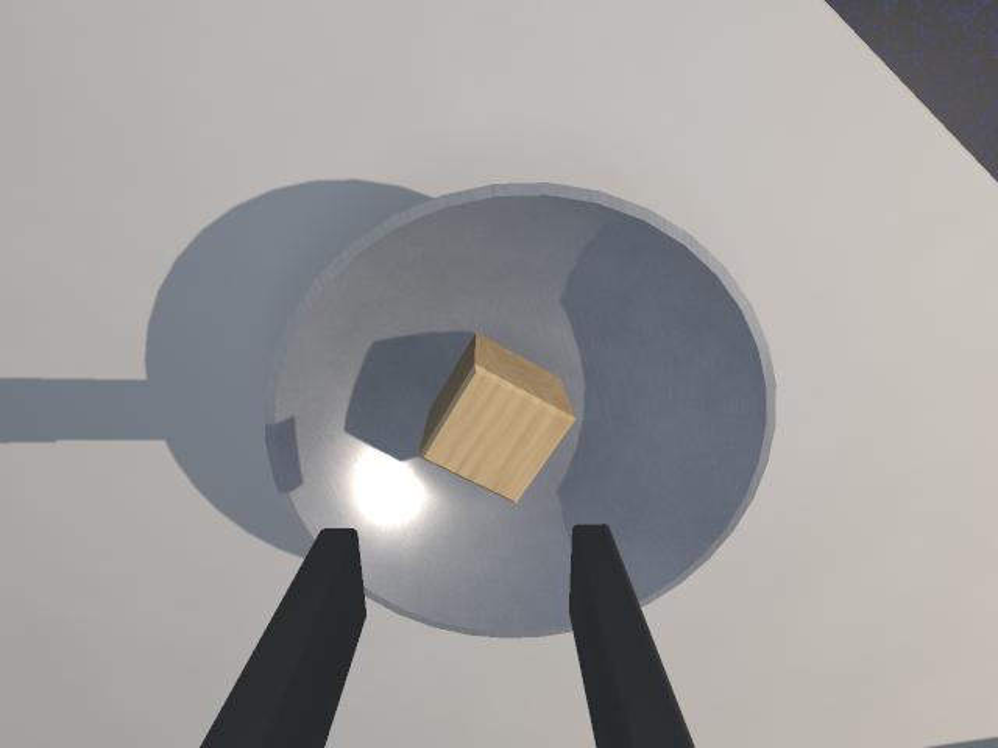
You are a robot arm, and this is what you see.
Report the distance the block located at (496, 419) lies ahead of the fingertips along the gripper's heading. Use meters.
0.050m
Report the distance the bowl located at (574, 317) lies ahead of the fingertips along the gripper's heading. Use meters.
0.084m
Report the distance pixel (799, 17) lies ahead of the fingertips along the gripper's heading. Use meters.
0.083m
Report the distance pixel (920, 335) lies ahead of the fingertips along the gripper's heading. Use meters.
0.091m
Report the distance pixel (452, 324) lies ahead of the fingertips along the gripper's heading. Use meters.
0.084m
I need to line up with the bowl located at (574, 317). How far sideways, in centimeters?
3.5cm right
